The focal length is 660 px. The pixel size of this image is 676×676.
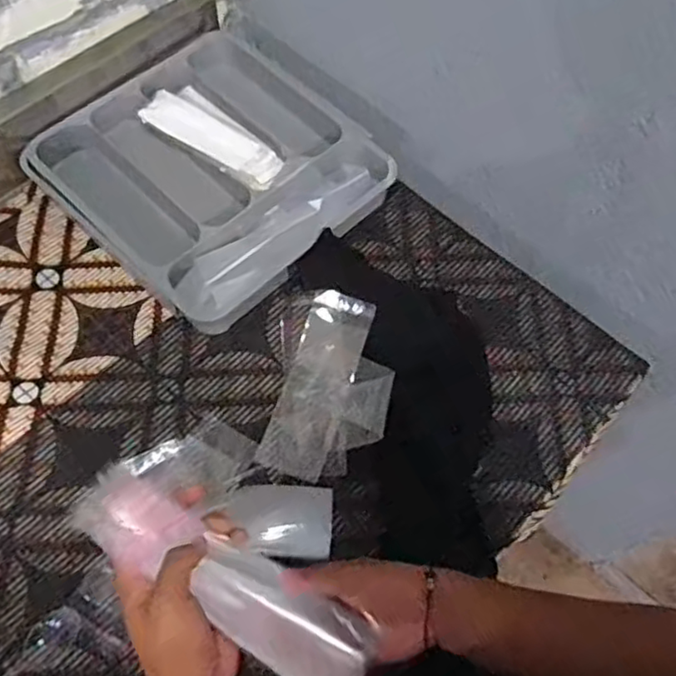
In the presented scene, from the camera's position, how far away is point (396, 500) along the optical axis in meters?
0.67

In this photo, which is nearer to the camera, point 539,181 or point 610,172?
point 610,172

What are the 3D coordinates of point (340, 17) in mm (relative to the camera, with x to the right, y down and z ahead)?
(4, -396, 811)

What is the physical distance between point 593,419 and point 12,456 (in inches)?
24.28

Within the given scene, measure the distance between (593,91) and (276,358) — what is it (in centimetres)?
43.3

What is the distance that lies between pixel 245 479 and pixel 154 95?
0.50 meters

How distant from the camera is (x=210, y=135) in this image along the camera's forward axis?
804 millimetres

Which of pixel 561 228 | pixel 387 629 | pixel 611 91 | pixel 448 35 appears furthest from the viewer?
pixel 561 228

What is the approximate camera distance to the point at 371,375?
698 mm

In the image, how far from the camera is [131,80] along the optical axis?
84.2 cm

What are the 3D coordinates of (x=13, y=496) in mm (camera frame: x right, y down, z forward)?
(-324, 158, 656)

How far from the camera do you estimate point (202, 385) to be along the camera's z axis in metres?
0.72

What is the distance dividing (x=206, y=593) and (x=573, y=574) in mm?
1171

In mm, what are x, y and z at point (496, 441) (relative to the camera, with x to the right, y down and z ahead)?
(169, 110, 698)

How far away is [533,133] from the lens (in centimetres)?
75.5

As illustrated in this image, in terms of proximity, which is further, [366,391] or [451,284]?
[451,284]

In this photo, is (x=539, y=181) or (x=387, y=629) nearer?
(x=387, y=629)

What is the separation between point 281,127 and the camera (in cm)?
87.2

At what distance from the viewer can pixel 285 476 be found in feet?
2.19

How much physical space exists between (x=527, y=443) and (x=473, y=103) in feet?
1.32

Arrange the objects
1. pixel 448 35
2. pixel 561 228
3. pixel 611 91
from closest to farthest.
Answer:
pixel 611 91 → pixel 448 35 → pixel 561 228

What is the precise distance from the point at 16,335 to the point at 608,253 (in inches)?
27.49

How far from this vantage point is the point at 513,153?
0.79m
